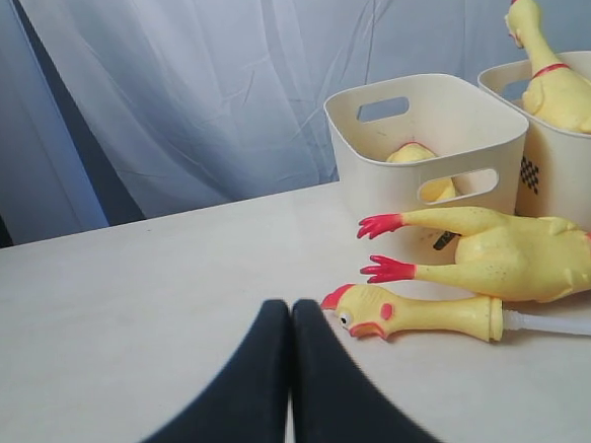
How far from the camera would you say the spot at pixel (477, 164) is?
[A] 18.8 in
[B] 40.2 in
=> A
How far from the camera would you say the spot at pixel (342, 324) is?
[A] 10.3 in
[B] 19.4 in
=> B
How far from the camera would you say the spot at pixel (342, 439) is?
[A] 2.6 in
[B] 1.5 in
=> A
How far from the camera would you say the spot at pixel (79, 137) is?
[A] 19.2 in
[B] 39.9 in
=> B
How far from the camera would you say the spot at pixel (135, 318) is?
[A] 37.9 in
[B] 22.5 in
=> B
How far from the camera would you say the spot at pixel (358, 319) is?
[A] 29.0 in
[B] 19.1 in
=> B
